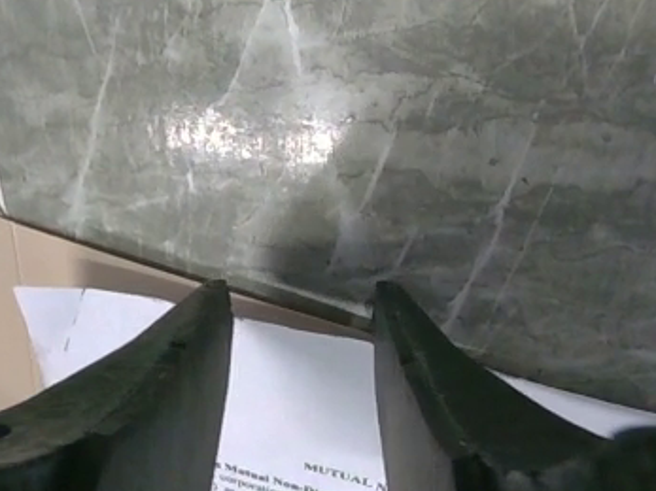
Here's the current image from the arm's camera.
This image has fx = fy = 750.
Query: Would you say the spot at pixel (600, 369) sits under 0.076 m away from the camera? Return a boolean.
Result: False
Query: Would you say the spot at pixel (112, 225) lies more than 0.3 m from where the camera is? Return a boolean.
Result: False
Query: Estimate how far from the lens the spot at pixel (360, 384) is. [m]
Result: 0.163 m
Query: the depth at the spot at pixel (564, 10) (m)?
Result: 0.114 m
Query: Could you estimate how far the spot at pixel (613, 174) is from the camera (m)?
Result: 0.123 m
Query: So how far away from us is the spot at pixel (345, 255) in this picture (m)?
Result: 0.151 m
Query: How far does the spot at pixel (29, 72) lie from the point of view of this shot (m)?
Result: 0.159 m
